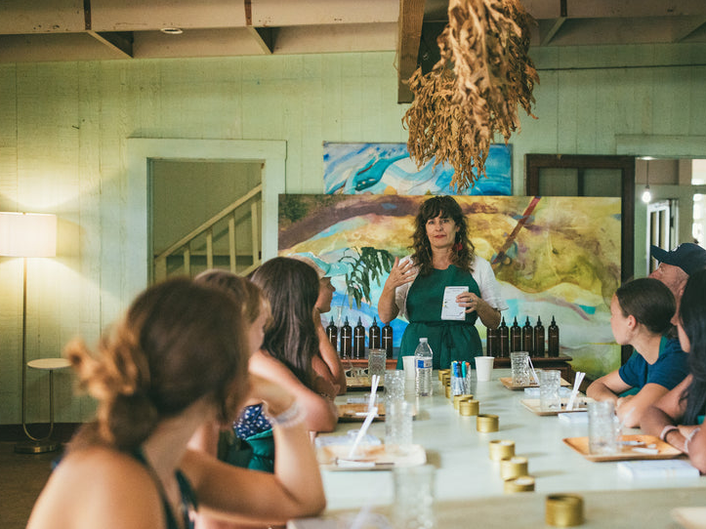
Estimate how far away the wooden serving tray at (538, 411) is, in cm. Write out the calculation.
Opposite edges: (521, 403), (585, 401)
Physical size ≈ 25.1 cm
Size in the image = √((585 - 521)² + (403 - 401)²) = 64 px
Focal length ≈ 810 px
Depth = focal length · physical size / size in the image = 810 · 25.1 / 64 = 317.7 cm
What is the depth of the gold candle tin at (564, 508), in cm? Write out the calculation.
Opposite edges: (545, 510), (584, 510)
Physical size ≈ 8.1 cm
Size in the image = 584 - 545 = 39 px
Depth = focal length · physical size / size in the image = 810 · 8.1 / 39 = 168.2 cm
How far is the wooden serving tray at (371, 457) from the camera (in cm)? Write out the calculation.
Opposite edges: (319, 458), (425, 457)
Physical size ≈ 29.1 cm
Size in the image = √((425 - 319)² + (458 - 457)²) = 106 px
Depth = focal length · physical size / size in the image = 810 · 29.1 / 106 = 222.4 cm
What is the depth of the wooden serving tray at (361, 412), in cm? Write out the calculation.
Opposite edges: (338, 413), (385, 412)
Physical size ≈ 17.2 cm
Size in the image = √((385 - 338)² + (413 - 412)²) = 47 px
Depth = focal length · physical size / size in the image = 810 · 17.2 / 47 = 296.4 cm
